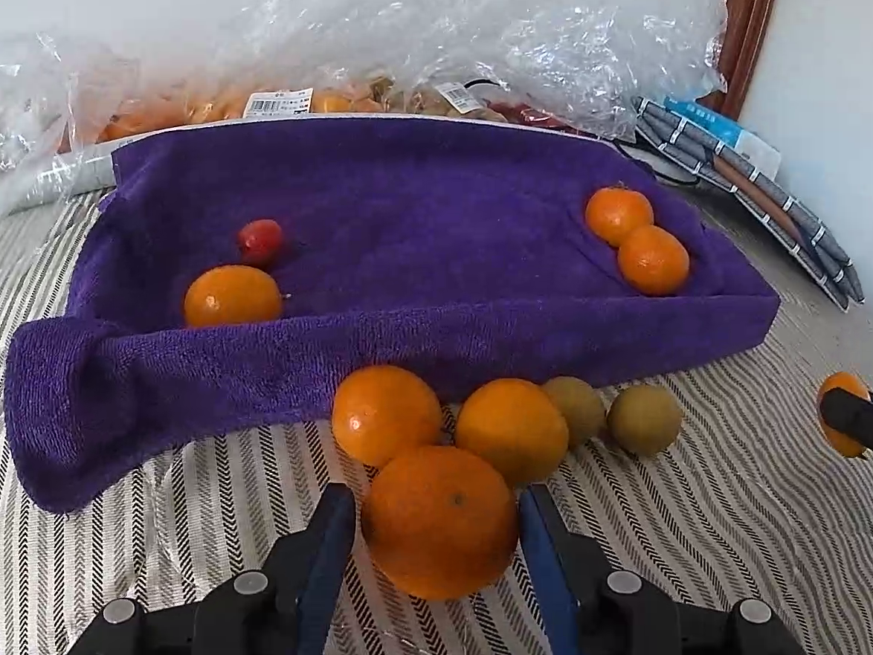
Query: Where is the purple towel at pixel (x=442, y=250) relative to the small red fruit at pixel (x=259, y=240) in the image, left or right?
Result: right
Query: Which way, left or right, should the small red fruit at pixel (x=259, y=240) be dragged across the image to reach the large orange mandarin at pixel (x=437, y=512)?
Result: right
Query: Is the large orange mandarin too wide to be grasped by fingers that can open only to 0.09 metres? Yes or no?
Result: no
Query: To get to the large orange mandarin, what vertical direction in the photo does the purple towel at pixel (x=442, y=250) need to move in?
Result: down
Query: Seen from the camera, does the large orange mandarin have to move closer or farther to get over to the purple towel at pixel (x=442, y=250)?
Result: farther
